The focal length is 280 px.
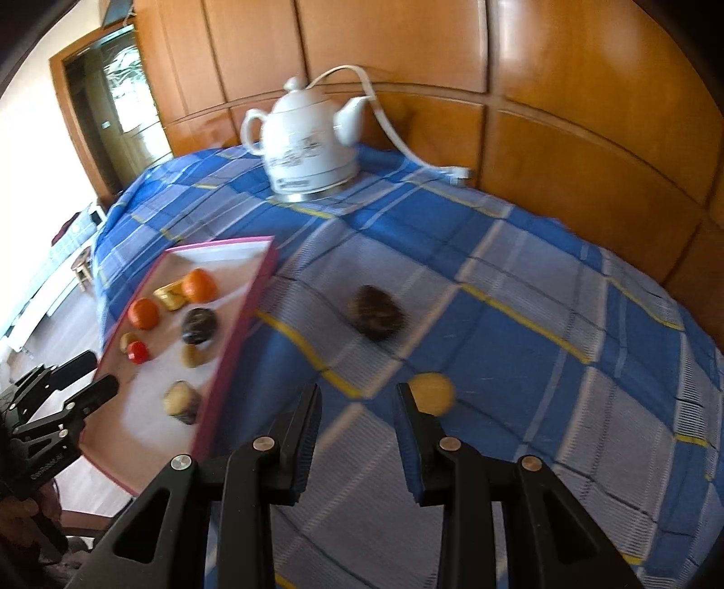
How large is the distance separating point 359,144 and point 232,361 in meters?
0.49

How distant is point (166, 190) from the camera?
60.0cm

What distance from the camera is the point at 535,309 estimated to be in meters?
0.25

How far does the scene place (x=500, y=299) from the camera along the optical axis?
25.9 cm

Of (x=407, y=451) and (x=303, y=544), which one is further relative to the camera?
(x=303, y=544)

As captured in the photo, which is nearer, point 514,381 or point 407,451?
point 407,451

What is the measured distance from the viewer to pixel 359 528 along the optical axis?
0.15m

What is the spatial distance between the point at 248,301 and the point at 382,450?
180 millimetres

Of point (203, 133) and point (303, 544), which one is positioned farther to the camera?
point (203, 133)

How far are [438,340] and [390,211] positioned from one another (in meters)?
0.20

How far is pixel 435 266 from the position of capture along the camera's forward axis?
29.1 cm

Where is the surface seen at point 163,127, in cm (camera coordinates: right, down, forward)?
(-103.1, -100.7, 95.5)

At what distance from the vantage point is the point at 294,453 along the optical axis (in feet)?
0.25

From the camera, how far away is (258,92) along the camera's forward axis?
0.52m

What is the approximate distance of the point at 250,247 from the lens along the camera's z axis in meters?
0.31

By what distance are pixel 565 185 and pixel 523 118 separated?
0.12 m

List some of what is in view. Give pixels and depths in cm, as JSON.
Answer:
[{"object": "dark fruit", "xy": [377, 318], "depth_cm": 22.7}]

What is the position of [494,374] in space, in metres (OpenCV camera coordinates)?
(0.118, 0.050, 0.214)
